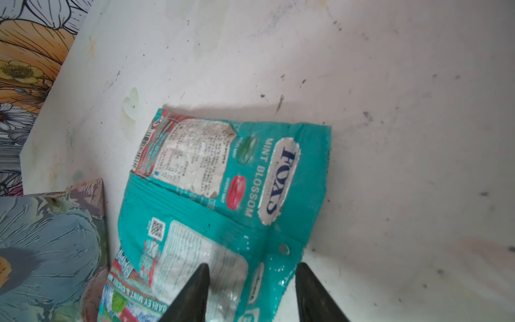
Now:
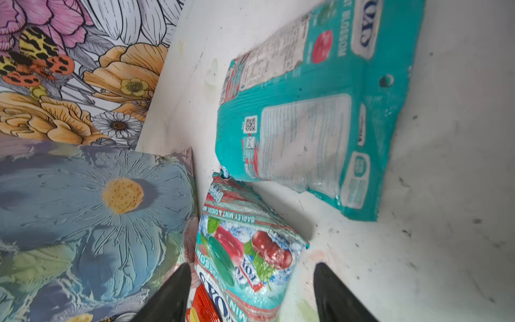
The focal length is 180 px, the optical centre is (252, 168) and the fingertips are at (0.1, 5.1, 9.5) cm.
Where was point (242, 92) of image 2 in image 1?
[155, 181]
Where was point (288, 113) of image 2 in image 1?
[193, 242]
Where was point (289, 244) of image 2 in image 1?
out of view
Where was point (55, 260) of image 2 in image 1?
out of view
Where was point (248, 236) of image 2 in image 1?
out of view
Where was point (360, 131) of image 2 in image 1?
[253, 290]
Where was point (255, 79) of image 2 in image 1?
[171, 175]
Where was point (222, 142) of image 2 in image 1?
[123, 226]
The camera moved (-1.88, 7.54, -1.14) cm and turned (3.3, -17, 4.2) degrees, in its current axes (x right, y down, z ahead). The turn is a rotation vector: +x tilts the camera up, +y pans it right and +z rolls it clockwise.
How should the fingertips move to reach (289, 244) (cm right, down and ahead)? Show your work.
In image 1: out of view, so can't triangulate
Depth by eye ~ 13.7 cm
Right of the camera ~ 2.8 cm
Down from the camera ~ 5.4 cm
Offset = (right, down, depth) - fingertips = (2.8, 5.4, 13.7) - (0.1, 5.1, 9.5) = (2.7, 0.3, 4.2) cm
Between the fingers? no
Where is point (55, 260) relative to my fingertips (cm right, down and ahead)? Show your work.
In image 1: out of view, so can't triangulate
Depth by eye ~ 15.7 cm
Right of the camera ~ -17.3 cm
Down from the camera ~ 7.5 cm
Offset = (right, down, depth) - fingertips = (-17.3, 7.5, 15.7) - (0.1, 5.1, 9.5) = (-17.4, 2.4, 6.2) cm
Between the fingers? no
